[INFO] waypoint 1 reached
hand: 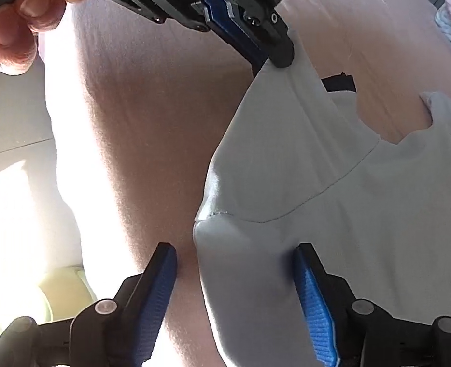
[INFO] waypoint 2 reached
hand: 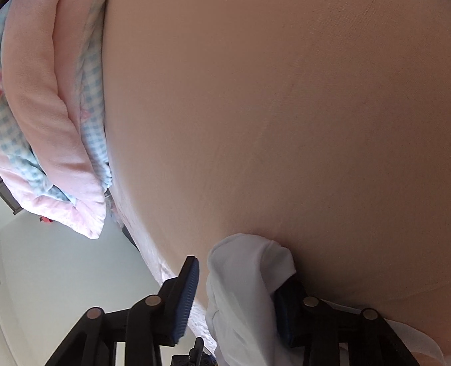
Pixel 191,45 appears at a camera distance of 100 mm.
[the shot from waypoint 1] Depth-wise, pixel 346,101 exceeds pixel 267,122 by 40 mm.
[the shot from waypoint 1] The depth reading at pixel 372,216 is 150 mm.
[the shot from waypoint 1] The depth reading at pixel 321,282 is 90 mm.
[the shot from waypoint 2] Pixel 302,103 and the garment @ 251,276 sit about 69 mm from each other.
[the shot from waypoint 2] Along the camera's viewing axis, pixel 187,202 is 165 mm out.
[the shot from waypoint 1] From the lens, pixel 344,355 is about 63 mm away.
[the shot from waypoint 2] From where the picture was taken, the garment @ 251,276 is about 77 mm away.
